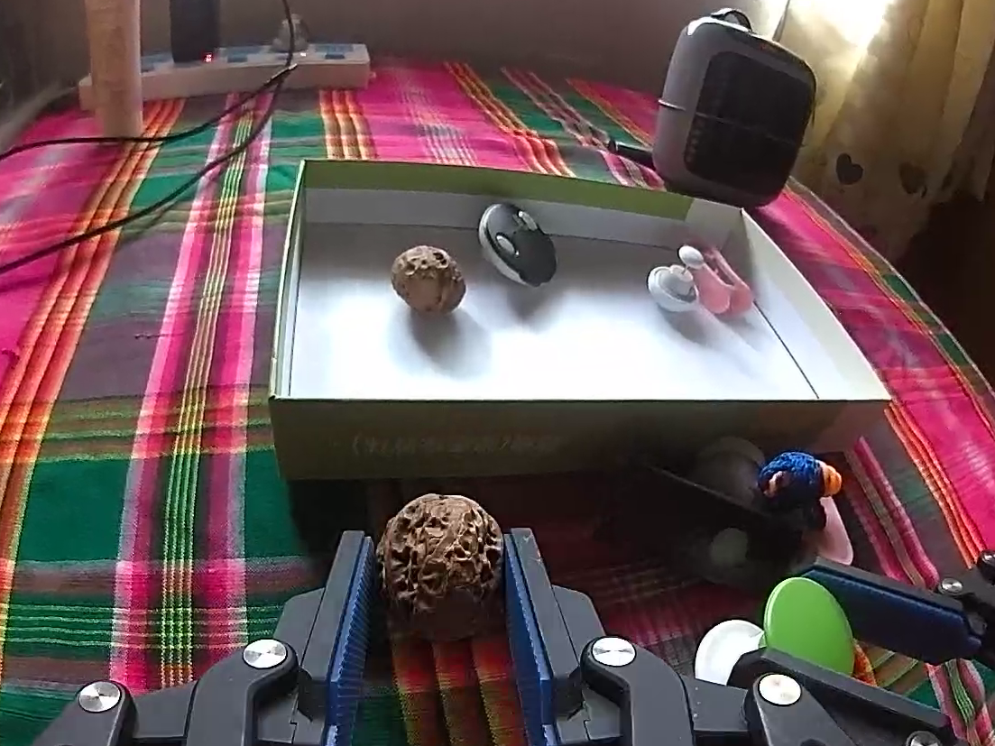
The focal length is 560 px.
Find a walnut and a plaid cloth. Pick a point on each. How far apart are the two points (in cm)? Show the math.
Walnut: pixel (443, 542), depth ≈ 10.7 cm
Plaid cloth: pixel (37, 498), depth ≈ 14.1 cm
Difference in the image plane ≈ 12.8 cm
Depth difference = 14.1 − 10.7 = 3.4 cm
Distance = √(difference in the image plane² + depth difference²) = √(12.8² + 3.4²) = 13.2 cm
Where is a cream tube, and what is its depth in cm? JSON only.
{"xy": [112, 17], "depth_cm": 24.4}
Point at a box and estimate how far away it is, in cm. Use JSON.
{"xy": [573, 372], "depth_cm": 20.7}
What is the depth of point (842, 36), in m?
0.50
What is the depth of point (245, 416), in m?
0.17
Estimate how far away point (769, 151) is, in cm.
31.9
